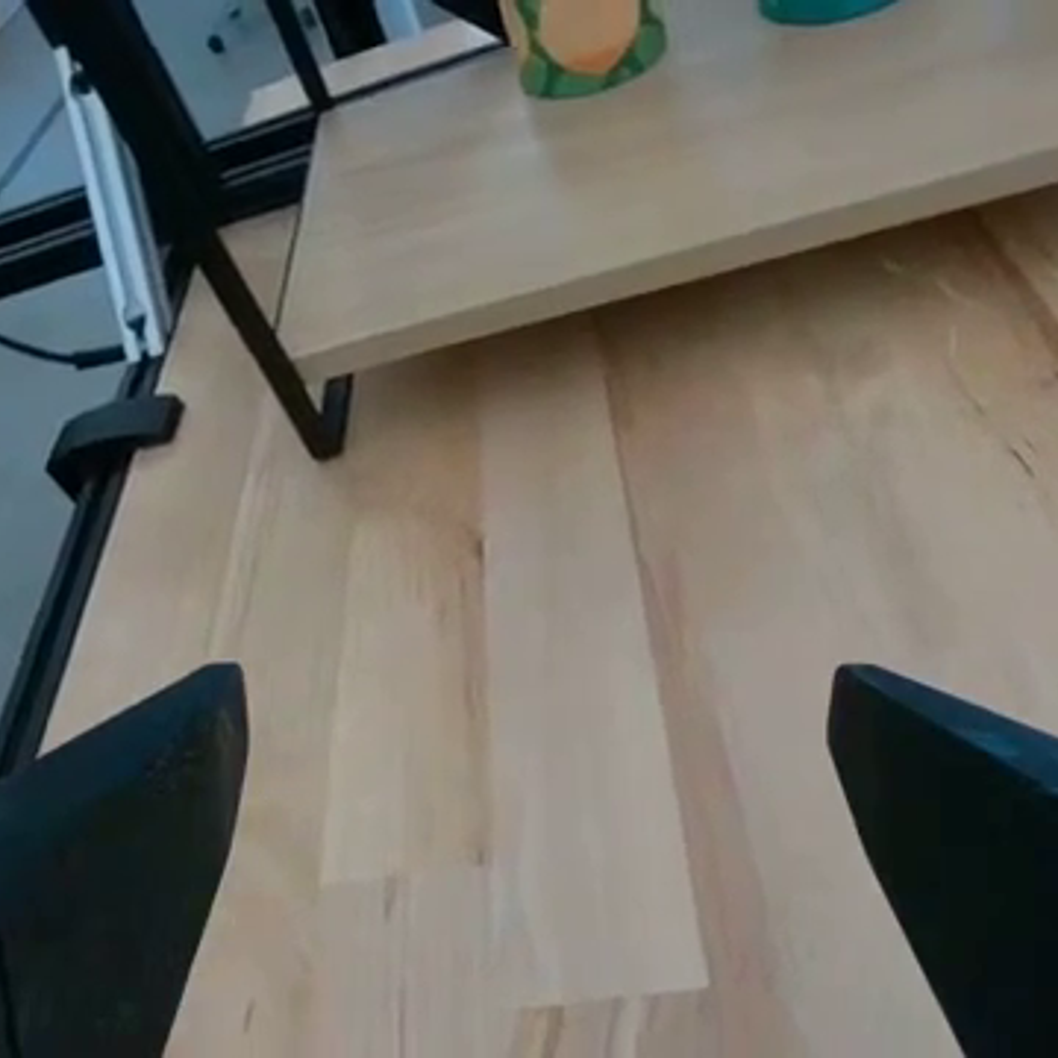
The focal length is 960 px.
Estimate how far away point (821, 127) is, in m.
0.320
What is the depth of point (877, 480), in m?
0.270
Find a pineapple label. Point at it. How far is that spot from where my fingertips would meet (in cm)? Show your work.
Where the fingertips would meet: pixel (556, 699), depth: about 10.9 cm
Pineapple label: pixel (592, 42), depth: about 37.1 cm
Ahead = object depth - fingertip depth = 37.1 - 10.9 = 26.2 cm
Right of the fingertips: about 4.0 cm
Down from the fingertips: about -21.1 cm
Distance = sqrt(ahead^2 + right^2 + down^2) = sqrt(26.2^2 + 4.0^2 + (-21.1)^2) = 33.9 cm
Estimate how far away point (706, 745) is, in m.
0.233
